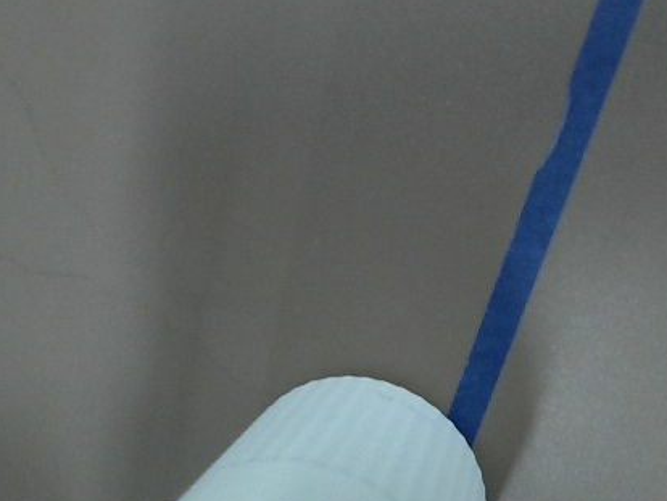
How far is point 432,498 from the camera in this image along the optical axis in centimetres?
17.5

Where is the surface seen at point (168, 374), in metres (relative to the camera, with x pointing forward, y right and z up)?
(0.242, -0.053, -0.040)

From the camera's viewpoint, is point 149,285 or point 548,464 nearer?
point 548,464

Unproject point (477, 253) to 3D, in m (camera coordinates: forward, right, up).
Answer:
(0.202, 0.039, -0.001)

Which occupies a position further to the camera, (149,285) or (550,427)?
(149,285)

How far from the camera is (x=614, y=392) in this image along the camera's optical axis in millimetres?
198

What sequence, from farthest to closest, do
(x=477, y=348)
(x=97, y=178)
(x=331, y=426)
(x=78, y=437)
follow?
1. (x=78, y=437)
2. (x=97, y=178)
3. (x=477, y=348)
4. (x=331, y=426)

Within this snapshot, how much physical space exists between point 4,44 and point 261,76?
83mm

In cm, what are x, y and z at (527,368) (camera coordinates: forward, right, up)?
(20.5, 5.4, -3.3)

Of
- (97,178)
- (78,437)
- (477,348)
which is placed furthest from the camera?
(78,437)

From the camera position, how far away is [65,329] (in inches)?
9.84

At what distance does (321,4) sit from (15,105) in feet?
0.336

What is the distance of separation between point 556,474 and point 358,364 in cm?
6.6

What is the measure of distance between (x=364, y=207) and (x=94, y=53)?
0.091 meters

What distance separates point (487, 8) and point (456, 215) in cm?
5.3

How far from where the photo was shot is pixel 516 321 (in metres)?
0.203

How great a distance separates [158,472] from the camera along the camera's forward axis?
25.2cm

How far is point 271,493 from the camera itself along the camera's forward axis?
0.514 feet

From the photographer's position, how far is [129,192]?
23.1cm

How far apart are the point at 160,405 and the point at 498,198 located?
129mm

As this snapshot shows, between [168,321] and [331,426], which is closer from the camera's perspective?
[331,426]

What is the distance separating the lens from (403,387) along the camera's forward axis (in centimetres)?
21.7

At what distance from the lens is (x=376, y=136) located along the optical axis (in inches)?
8.02
